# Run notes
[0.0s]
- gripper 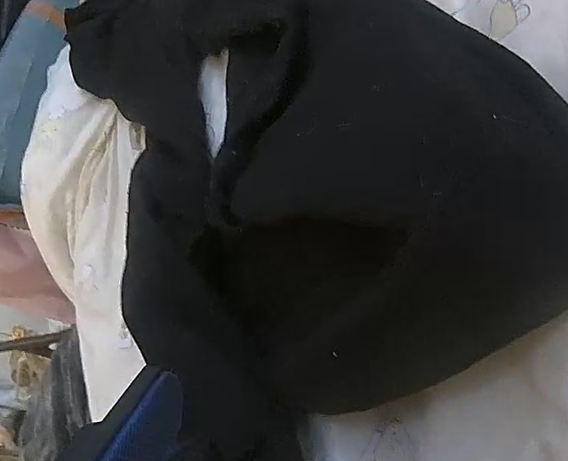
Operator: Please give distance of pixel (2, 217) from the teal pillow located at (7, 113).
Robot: The distance from pixel (2, 217) to the teal pillow located at (7, 113) is 157 mm.
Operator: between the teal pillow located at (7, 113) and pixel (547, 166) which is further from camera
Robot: Between the teal pillow located at (7, 113) and pixel (547, 166), the one lying at greater depth is the teal pillow located at (7, 113).
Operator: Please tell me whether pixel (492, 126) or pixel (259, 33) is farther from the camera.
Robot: When pixel (492, 126) and pixel (259, 33) are compared by camera distance, the farther is pixel (259, 33).
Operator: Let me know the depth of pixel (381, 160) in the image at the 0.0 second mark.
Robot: The range from the camera to pixel (381, 160) in the image at the 0.0 second mark is 177 mm.
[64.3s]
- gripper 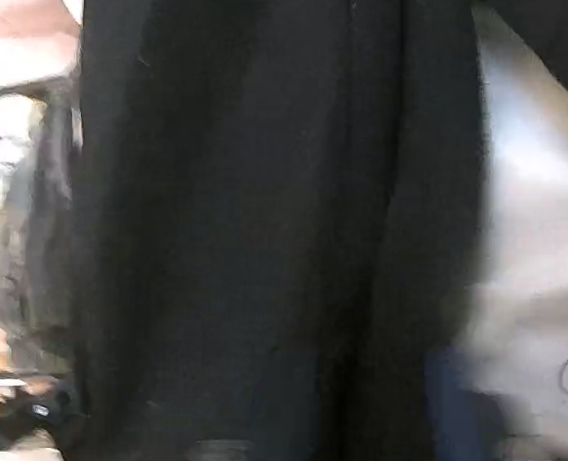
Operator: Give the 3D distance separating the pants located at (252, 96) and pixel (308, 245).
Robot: The Euclidean distance from the pants located at (252, 96) to pixel (308, 245) measures 48 mm.
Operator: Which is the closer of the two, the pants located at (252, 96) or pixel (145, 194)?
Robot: The nearer to the camera, of the pants located at (252, 96) and pixel (145, 194), is the pants located at (252, 96).
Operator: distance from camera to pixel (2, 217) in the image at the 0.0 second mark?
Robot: The estimated depth of pixel (2, 217) in the image at the 0.0 second mark from the camera is 576 mm.
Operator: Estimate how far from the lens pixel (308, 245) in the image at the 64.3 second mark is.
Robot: The camera sees pixel (308, 245) in the image at the 64.3 second mark at a depth of 122 mm.
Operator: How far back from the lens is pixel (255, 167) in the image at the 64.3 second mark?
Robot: Seen from the camera, pixel (255, 167) in the image at the 64.3 second mark lies at a depth of 140 mm.
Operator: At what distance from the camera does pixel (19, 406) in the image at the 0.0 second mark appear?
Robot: Along the camera's viewing axis, pixel (19, 406) in the image at the 0.0 second mark is 1908 mm out.
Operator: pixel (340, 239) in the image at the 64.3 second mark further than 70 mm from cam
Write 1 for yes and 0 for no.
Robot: 1
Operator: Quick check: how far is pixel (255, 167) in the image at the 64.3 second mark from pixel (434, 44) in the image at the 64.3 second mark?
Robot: Between pixel (255, 167) in the image at the 64.3 second mark and pixel (434, 44) in the image at the 64.3 second mark, the distance is 61 mm.
